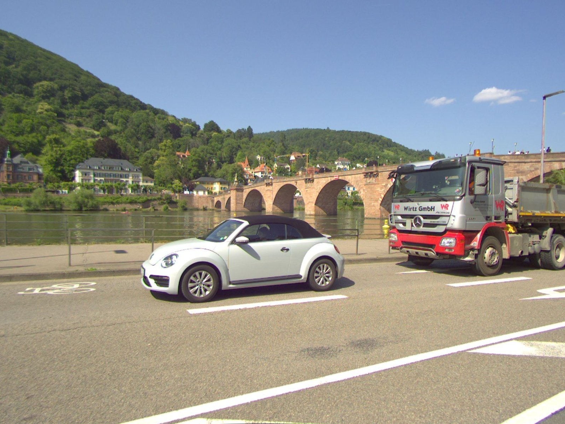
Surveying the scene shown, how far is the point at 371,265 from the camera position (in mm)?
10438

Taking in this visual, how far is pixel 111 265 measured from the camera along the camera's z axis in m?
8.29

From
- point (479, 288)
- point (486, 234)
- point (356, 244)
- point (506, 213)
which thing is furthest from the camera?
point (356, 244)

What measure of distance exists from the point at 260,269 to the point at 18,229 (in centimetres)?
993

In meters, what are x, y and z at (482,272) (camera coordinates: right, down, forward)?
(5.34, 1.57, 9.58)

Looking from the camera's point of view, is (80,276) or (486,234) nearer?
(80,276)

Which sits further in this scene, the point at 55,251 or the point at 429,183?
the point at 429,183

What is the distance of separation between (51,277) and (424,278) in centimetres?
863

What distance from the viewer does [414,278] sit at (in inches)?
334

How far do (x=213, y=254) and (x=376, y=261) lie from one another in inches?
267

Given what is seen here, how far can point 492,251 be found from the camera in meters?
9.67

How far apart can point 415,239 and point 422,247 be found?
38 cm

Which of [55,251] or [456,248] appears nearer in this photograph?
[456,248]

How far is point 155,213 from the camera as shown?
13.6m

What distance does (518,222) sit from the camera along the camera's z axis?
11.8 m

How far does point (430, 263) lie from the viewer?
440 inches

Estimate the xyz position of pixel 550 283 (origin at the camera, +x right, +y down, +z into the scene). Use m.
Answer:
(6.01, 1.56, 8.12)

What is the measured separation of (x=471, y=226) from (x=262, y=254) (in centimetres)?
588

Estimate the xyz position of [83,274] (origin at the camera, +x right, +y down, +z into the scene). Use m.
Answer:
(-4.56, 1.38, 7.72)

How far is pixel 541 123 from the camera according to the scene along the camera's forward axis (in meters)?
17.7

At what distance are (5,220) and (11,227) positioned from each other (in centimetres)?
28

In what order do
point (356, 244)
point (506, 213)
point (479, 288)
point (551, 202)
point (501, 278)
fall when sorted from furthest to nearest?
1. point (356, 244)
2. point (551, 202)
3. point (506, 213)
4. point (501, 278)
5. point (479, 288)

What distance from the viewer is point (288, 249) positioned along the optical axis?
677cm
